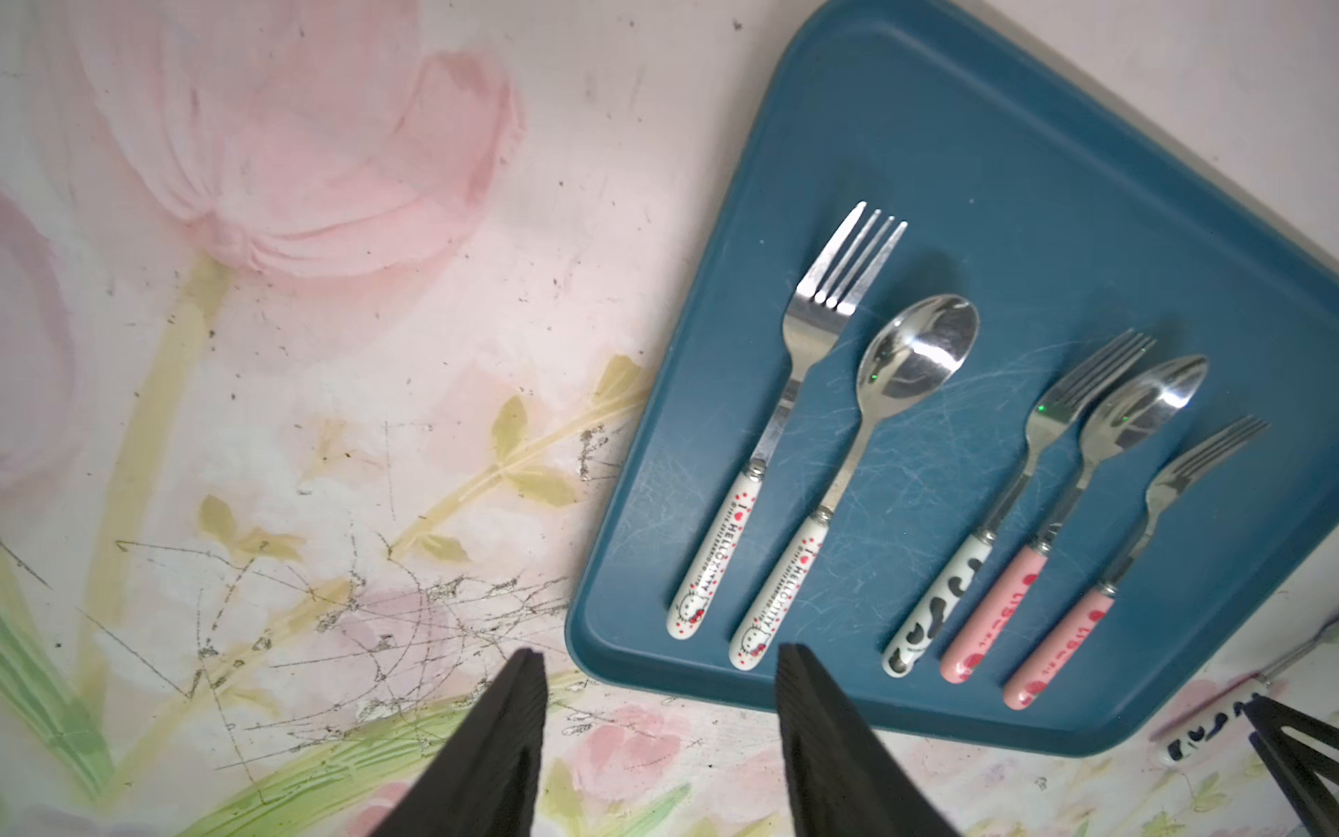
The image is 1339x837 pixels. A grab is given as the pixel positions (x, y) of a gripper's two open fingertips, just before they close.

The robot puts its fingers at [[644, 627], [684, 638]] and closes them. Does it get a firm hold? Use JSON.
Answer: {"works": false, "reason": "slips"}

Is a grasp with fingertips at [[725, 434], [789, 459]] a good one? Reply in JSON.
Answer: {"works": true}

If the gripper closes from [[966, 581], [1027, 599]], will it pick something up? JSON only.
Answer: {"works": true}

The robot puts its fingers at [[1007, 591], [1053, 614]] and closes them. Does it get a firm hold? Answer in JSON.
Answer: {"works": false, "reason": "finger_hits_object"}

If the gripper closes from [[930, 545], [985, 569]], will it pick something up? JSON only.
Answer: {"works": true}

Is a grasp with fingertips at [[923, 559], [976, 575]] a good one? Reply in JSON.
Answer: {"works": true}

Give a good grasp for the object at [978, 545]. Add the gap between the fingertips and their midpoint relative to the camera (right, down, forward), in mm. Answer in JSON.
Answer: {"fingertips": [[967, 507], [1011, 525]], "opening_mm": 29, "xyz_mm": [154, 47, 221]}

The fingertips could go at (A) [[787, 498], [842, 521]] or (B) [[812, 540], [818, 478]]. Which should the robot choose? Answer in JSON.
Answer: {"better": "A", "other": "too_narrow"}

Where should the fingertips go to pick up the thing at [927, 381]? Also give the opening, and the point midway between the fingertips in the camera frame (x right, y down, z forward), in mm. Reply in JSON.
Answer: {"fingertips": [[794, 484], [850, 507]], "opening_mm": 30, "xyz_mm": [70, 35, 204]}

